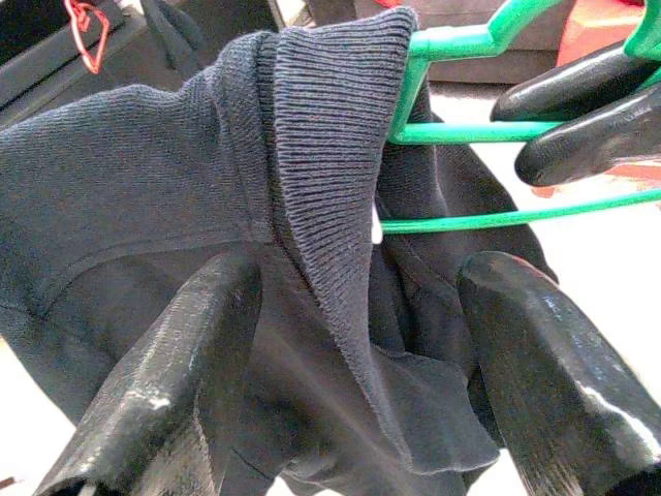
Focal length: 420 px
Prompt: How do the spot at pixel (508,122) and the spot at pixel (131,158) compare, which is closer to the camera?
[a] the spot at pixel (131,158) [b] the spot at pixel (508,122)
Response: [a]

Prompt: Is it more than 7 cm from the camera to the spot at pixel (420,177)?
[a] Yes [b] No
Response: [a]

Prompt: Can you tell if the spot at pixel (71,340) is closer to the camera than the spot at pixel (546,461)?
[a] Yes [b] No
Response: [b]

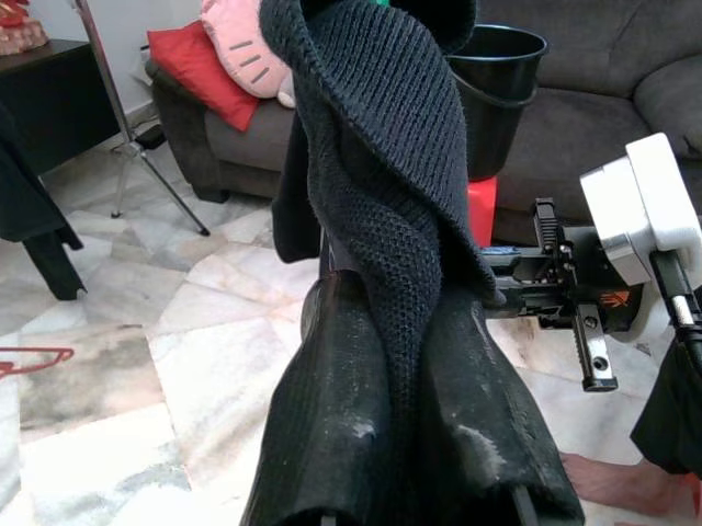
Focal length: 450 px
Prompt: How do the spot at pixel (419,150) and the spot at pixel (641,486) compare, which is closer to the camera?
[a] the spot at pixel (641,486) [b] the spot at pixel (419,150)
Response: [b]

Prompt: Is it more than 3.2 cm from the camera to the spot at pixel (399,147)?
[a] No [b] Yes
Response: [b]

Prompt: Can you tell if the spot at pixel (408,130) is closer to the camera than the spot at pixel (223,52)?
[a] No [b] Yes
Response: [b]

